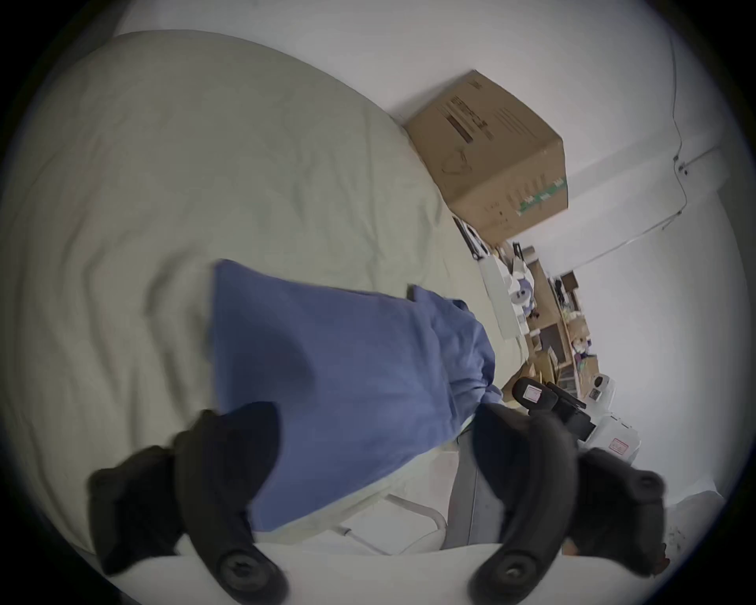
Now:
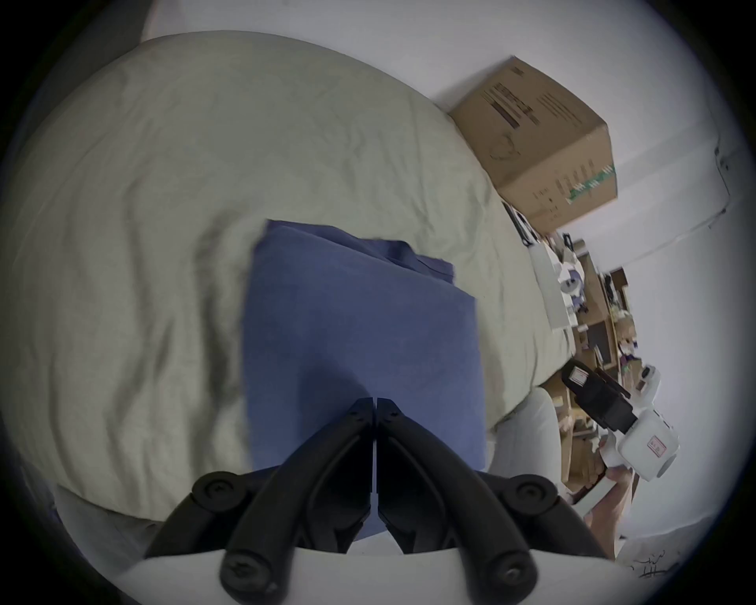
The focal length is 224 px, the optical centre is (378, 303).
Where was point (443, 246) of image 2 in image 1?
[394, 272]
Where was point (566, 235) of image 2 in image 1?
[516, 244]
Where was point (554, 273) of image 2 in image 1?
[504, 285]
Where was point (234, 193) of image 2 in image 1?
[182, 230]
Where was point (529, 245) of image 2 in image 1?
[480, 258]
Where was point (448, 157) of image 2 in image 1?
[400, 175]
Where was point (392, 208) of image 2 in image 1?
[342, 236]
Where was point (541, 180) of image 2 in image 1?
[491, 194]
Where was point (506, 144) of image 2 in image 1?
[459, 159]
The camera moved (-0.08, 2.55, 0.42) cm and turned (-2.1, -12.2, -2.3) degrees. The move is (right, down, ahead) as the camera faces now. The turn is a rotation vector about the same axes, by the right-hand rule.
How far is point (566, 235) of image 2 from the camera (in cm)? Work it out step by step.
Same point in image 1: (516, 244)
Lens distortion: too large to triangulate
Depth ≈ 115.4 cm
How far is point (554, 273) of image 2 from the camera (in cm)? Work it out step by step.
Same point in image 1: (504, 285)
Lens distortion: too large to triangulate
Depth ≈ 54.1 cm
